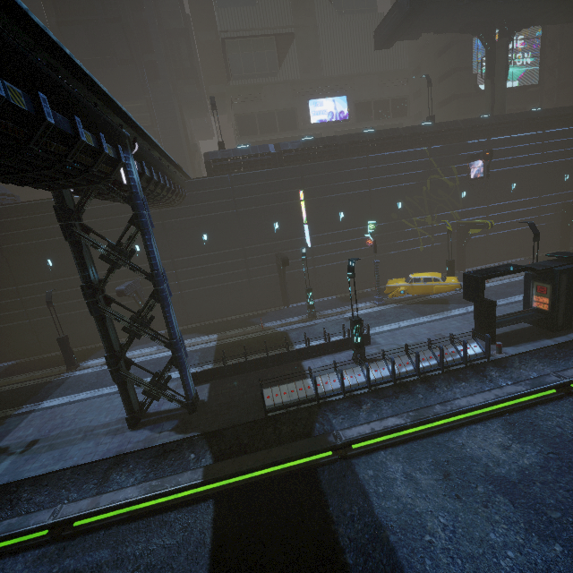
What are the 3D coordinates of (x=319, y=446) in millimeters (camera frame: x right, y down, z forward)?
(1216, 5949, 10664)

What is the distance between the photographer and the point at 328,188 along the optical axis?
25.0 metres

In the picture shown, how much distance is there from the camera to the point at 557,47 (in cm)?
3888

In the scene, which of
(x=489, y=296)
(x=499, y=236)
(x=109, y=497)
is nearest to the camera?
(x=109, y=497)

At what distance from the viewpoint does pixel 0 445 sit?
13.1 meters

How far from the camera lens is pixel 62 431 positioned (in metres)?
13.4

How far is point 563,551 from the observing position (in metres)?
7.21

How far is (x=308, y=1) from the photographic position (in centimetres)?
3481

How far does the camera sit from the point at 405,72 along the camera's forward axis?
38.8 m

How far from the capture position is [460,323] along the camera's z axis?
17641mm

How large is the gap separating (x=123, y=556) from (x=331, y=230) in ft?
78.2

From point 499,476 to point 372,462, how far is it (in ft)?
12.9

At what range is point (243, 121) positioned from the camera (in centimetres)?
3653

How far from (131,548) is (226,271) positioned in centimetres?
1886

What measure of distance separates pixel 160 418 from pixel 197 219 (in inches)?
619

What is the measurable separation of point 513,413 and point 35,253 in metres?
31.8

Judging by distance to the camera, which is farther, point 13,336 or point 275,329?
point 13,336

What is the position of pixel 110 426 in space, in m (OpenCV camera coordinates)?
(-8.09, 6.44, 13.17)

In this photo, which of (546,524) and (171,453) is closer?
(546,524)

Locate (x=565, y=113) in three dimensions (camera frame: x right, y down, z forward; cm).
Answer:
(2720, -1689, 2794)

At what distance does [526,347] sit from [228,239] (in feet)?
69.1

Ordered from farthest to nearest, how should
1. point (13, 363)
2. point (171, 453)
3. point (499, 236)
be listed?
point (499, 236)
point (13, 363)
point (171, 453)

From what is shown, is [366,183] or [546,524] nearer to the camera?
[546,524]
